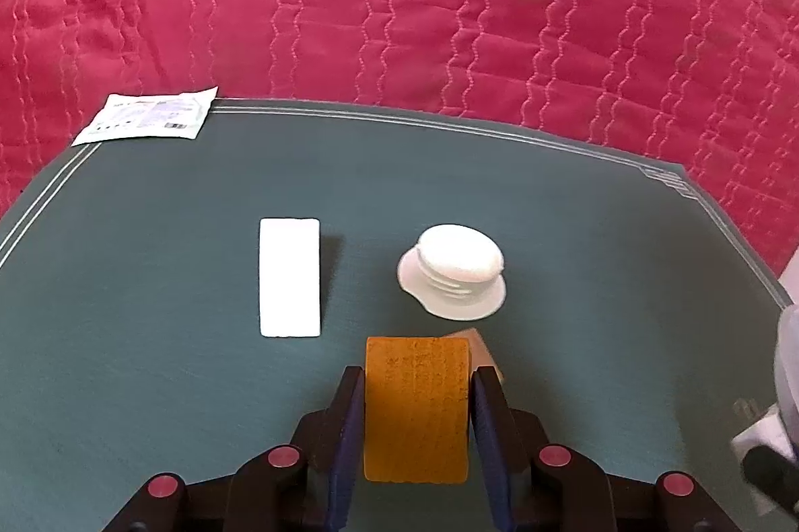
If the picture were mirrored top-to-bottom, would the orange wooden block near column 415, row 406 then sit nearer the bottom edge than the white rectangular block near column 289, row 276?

no

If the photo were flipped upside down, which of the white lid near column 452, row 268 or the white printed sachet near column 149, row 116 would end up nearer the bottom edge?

the white printed sachet

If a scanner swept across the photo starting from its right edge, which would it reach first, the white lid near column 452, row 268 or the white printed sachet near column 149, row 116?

the white lid

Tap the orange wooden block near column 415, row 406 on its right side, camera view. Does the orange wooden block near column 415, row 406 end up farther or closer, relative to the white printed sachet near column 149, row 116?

closer

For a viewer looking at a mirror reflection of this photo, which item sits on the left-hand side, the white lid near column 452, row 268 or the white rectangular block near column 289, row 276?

the white lid

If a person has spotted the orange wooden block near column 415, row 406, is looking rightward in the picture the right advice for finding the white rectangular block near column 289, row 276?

no

